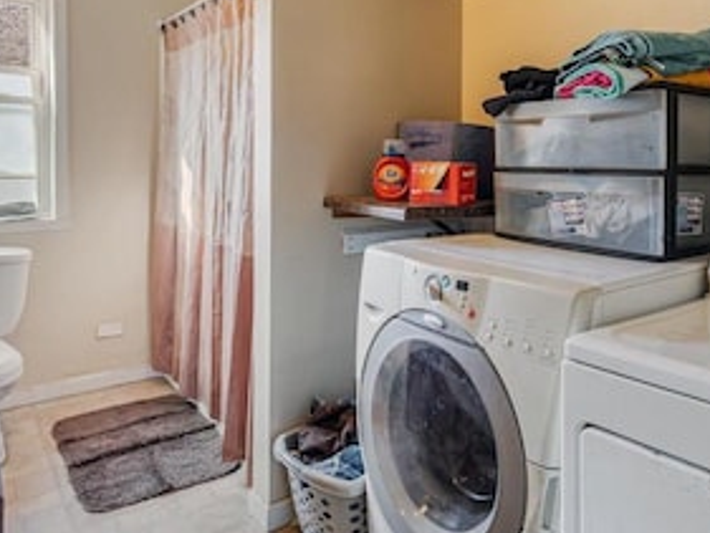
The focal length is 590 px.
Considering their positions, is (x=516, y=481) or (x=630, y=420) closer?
(x=630, y=420)

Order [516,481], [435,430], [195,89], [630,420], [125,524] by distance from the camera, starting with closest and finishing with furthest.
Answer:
[630,420] < [516,481] < [435,430] < [125,524] < [195,89]

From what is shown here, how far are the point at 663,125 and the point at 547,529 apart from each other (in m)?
0.89

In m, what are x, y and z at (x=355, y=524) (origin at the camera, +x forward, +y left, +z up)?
(1.81, -0.02, -0.71)

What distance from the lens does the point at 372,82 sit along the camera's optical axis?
2.05 meters

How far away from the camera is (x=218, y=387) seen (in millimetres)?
2738

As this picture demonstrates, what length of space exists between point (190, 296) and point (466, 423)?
6.04 feet

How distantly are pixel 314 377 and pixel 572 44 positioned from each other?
1423 millimetres

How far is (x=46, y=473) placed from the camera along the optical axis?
8.38 feet

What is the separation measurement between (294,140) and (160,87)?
1.59 metres

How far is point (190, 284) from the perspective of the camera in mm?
2924

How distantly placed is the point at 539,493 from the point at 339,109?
135 cm

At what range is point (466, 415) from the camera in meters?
1.39

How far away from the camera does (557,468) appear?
1102 mm

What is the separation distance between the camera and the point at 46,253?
3090 millimetres

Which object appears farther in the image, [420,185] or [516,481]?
[420,185]

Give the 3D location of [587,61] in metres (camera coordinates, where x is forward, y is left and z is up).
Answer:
(1.35, -0.58, 0.51)

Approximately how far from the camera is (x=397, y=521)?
1.54m

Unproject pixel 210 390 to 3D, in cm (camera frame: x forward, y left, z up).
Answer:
(280, 60, -51)

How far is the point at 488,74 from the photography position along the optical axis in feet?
7.15

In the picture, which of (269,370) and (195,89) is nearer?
(269,370)

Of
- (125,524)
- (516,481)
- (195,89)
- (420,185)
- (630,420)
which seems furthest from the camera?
(195,89)

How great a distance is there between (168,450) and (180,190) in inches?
45.8
